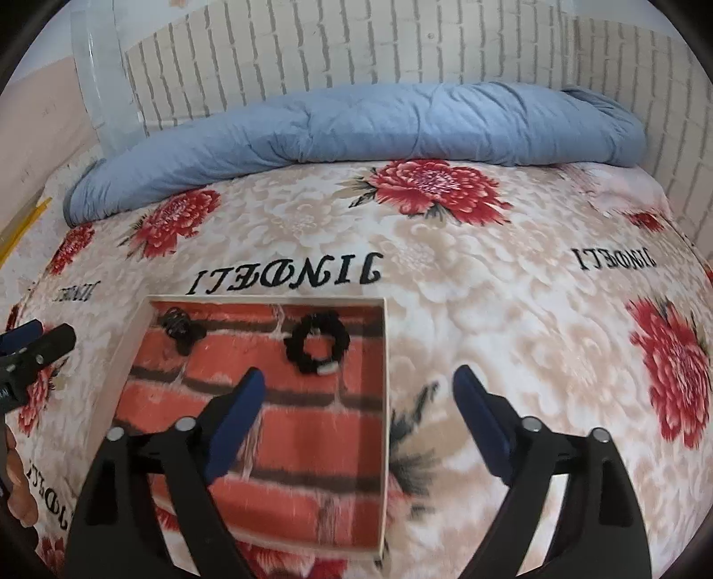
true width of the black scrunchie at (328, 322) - 6.4 cm.
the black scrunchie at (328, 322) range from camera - 27.7 cm.
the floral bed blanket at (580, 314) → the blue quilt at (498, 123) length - 47.6 cm.
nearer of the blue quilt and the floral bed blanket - The floral bed blanket.
